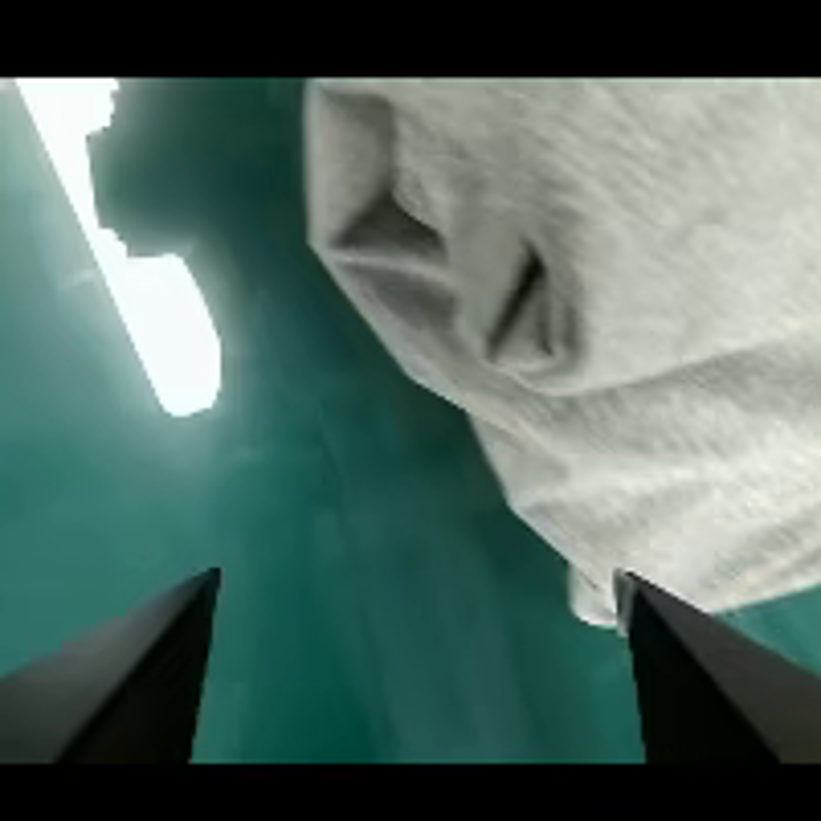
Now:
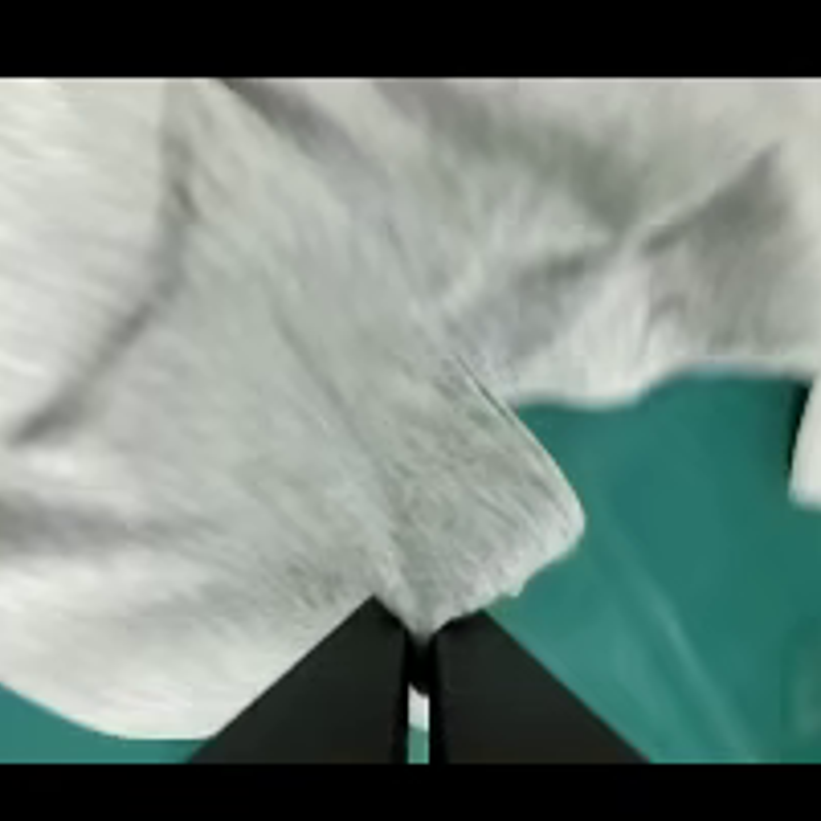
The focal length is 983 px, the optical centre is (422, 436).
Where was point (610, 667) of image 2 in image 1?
out of view
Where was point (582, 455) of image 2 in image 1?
out of view
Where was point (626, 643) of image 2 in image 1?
out of view
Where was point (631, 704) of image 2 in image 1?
out of view
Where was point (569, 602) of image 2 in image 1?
out of view
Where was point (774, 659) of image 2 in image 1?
out of view
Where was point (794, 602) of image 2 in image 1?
out of view
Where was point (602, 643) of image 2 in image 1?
out of view
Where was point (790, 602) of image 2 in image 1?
out of view
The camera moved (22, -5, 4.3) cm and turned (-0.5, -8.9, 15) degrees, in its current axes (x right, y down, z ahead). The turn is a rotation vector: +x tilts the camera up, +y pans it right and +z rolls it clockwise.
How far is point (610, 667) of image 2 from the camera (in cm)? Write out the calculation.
In image 1: out of view, so can't triangulate
Estimated depth: about 30.2 cm
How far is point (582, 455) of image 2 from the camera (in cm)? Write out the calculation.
In image 1: out of view, so can't triangulate
Estimated depth: about 26.4 cm
